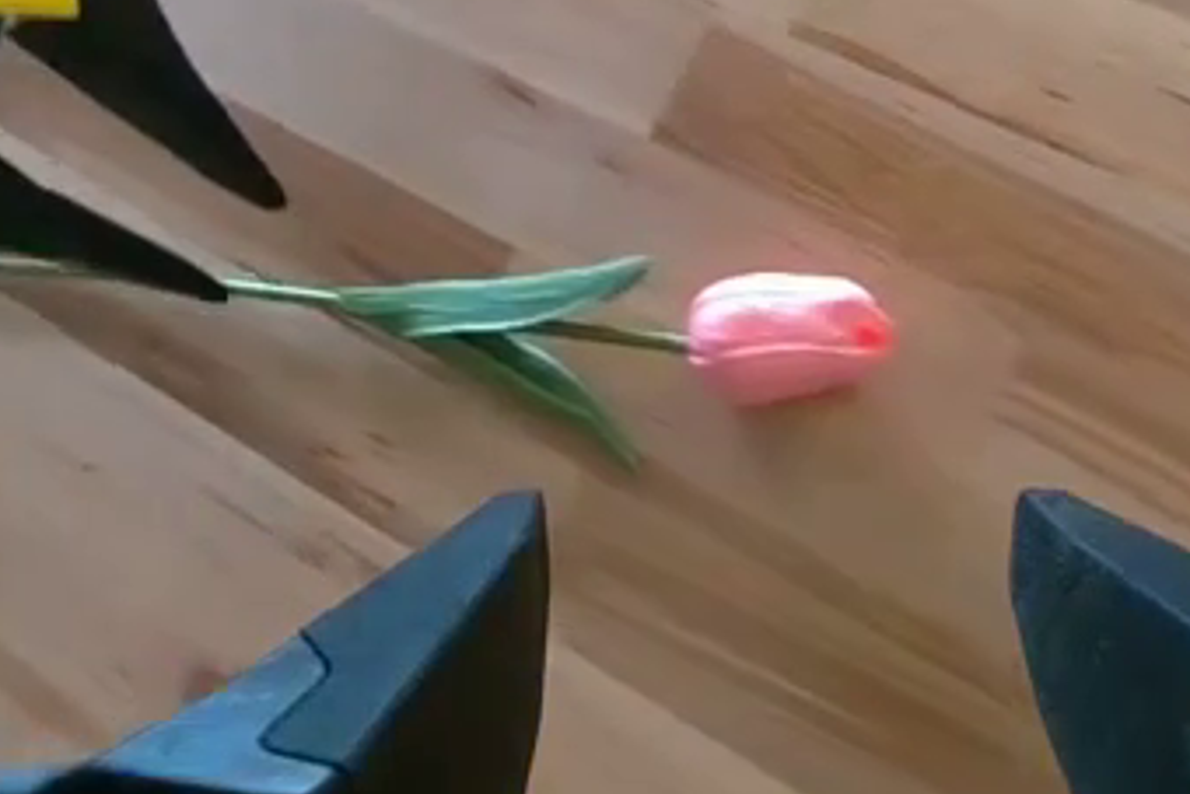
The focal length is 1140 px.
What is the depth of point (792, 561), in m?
0.292
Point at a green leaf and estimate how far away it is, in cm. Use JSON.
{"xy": [432, 309], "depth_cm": 31.7}
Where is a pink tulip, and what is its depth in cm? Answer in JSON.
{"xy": [789, 327], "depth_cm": 27.5}
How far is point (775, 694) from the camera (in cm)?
28.7
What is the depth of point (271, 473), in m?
0.326
